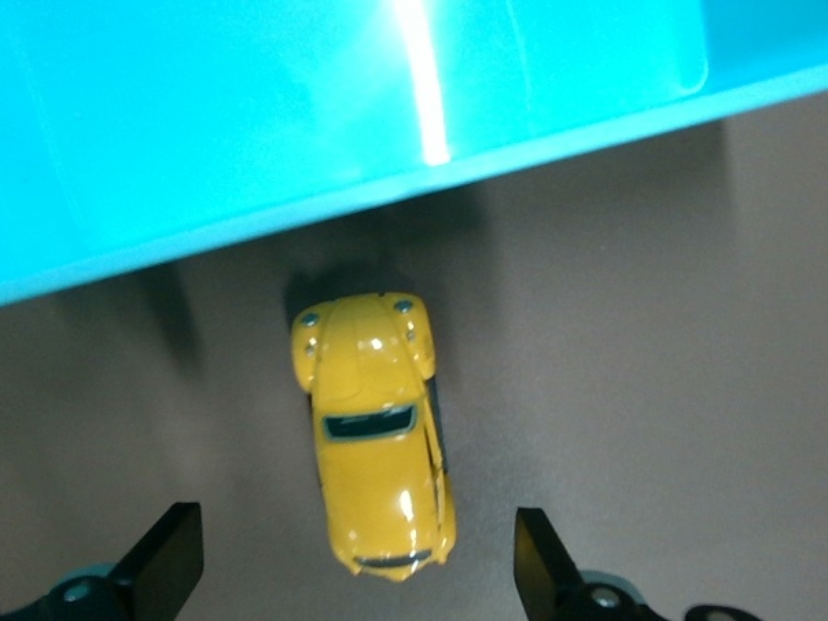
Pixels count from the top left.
1. From the end effector's own viewpoint, up or down to point at the yellow beetle car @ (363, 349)?
up
2. From the tips of the fingers, how far forward along the approach axis is the yellow beetle car? Measure in mm. Leave out the unit.
13
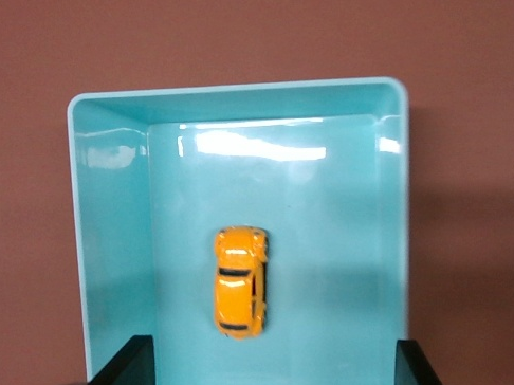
3. From the end effector's own viewpoint, up or down to point at the yellow beetle car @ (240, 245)?
up
4. From the tips of the fingers, how far forward along the approach axis is the yellow beetle car? Measure in mm. Leave out the unit.
189
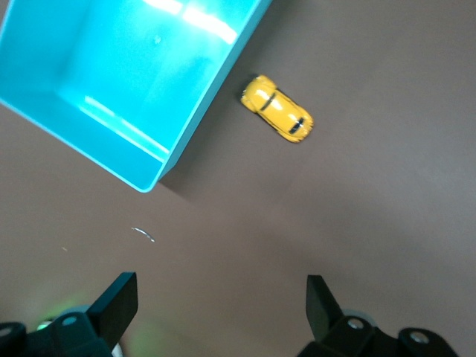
5. From the end effector's own viewpoint, up or down to point at the yellow beetle car?
up
6. From the tips of the fingers, how far forward along the approach axis is the yellow beetle car? Measure in mm. Leave out the unit.
232
